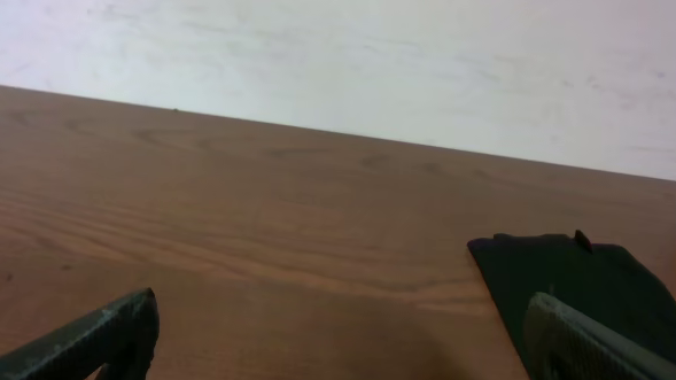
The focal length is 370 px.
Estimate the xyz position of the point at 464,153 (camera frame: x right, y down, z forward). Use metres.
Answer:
(0.204, -0.059, 0.599)

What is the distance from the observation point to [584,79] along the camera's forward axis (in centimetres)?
53.0

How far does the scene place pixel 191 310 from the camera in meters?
0.293

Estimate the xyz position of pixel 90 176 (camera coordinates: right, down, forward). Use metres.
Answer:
(-0.290, -0.016, 0.435)

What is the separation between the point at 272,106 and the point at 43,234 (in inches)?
13.91

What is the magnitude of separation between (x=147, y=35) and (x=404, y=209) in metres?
0.468

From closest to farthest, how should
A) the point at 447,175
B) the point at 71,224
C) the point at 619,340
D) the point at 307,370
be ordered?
1. the point at 619,340
2. the point at 307,370
3. the point at 71,224
4. the point at 447,175

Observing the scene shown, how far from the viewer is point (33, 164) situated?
44.1 centimetres

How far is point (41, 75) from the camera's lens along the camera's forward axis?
0.616 metres

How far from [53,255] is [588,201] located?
623mm

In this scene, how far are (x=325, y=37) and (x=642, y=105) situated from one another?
47.8 centimetres

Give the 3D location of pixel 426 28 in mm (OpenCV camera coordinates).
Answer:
(124, -228, 517)

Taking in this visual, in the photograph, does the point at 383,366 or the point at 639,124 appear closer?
the point at 383,366

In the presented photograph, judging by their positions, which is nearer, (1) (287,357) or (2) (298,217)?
(1) (287,357)

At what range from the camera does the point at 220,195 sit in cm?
42.9

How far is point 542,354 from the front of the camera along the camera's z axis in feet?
0.288

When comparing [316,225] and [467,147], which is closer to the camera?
[316,225]

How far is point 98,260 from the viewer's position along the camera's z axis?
327mm

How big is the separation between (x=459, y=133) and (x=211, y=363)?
485mm

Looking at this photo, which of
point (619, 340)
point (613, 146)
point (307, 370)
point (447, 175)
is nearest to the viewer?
point (619, 340)

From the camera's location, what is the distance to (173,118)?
593 millimetres

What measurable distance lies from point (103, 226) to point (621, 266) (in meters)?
0.517

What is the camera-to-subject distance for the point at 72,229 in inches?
14.07
